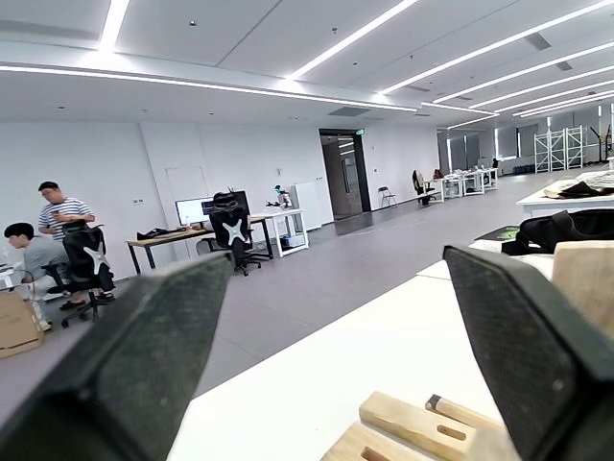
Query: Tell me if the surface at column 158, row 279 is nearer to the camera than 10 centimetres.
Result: yes
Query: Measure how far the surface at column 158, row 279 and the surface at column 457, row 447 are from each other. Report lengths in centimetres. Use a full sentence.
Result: The vector from the surface at column 158, row 279 to the surface at column 457, row 447 has a length of 29.5 centimetres.
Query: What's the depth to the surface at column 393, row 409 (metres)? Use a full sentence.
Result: The surface at column 393, row 409 is at a depth of 0.301 metres.
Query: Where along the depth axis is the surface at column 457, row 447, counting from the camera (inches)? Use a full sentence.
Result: The distance from the camera to the surface at column 457, row 447 is 9.9 inches.
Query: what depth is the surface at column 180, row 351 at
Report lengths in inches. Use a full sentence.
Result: The z-distance from the camera to the surface at column 180, row 351 is 2.7 inches.
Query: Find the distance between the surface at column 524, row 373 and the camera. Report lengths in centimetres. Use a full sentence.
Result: The surface at column 524, row 373 sits 6.0 centimetres from the camera.
